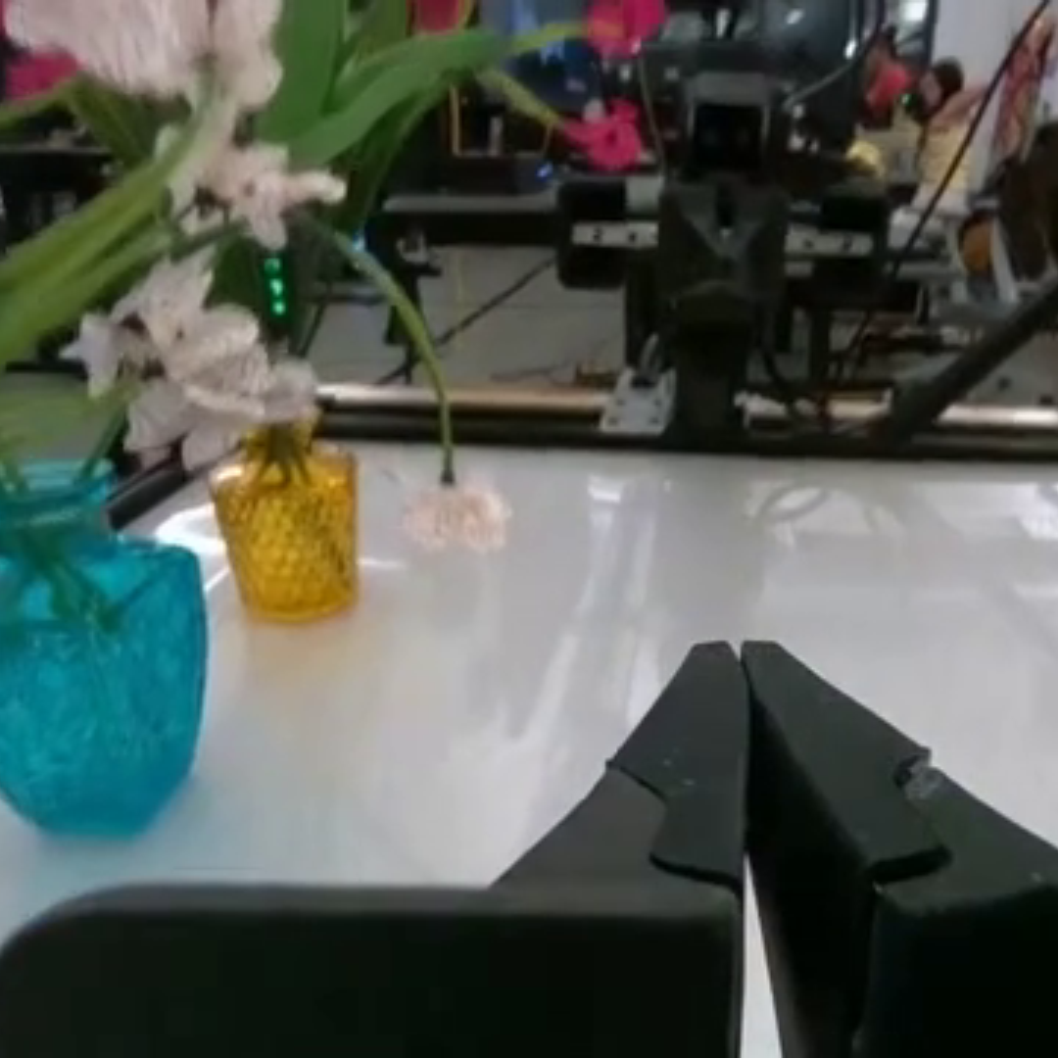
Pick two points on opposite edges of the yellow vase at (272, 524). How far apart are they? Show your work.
True size ~ 6.7 cm
Edge pixels: (222, 529), (357, 517)
Size in the image = sqrt((357 - 222)**2 + (529 - 517)**2) = 136 px
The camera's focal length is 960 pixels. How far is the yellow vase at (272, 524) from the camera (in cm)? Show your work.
Distance from the camera = focal length * true size / size in the image = 960 * 6.7 / 136 = 47.3 cm
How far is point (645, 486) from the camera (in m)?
0.642
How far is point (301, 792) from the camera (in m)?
0.359
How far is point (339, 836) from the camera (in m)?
0.338
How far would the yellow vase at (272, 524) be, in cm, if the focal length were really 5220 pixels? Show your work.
Distance from the camera = focal length * true size / size in the image = 5220 * 6.7 / 136 = 257.2 cm
